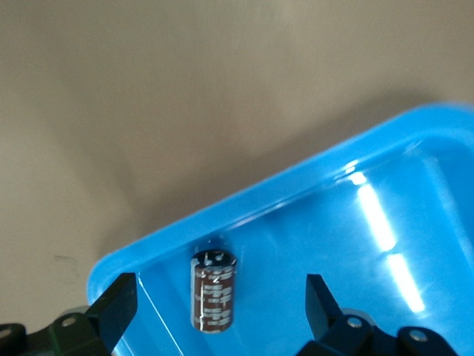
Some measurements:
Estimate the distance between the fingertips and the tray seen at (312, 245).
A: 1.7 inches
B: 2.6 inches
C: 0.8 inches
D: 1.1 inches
B: 2.6 inches
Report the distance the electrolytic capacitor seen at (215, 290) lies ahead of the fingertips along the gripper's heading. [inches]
0.7 inches
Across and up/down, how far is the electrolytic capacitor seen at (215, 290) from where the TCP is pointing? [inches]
left: 0.2 inches, then down: 0.3 inches
